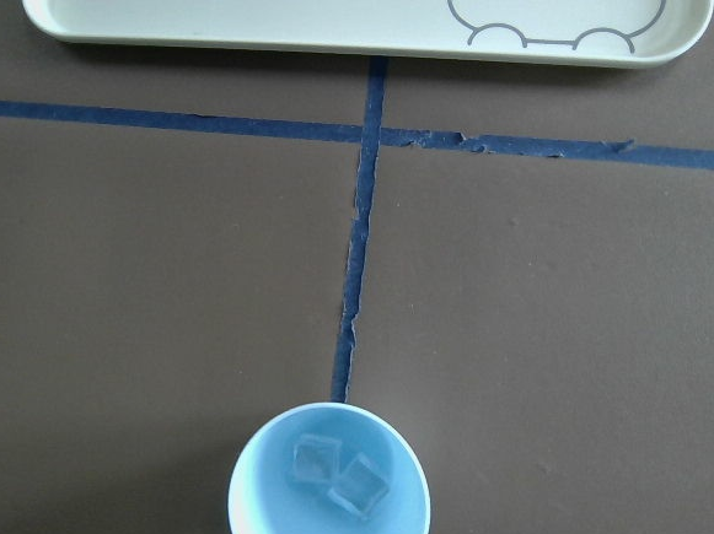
- What's the distance to the ice located at (x=317, y=453) from the camera position, in millimeters? Format: JSON
- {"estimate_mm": 291}
- Tell me how wide the ice located at (x=317, y=453) is. In millimeters, please. Format: JSON
- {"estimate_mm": 23}
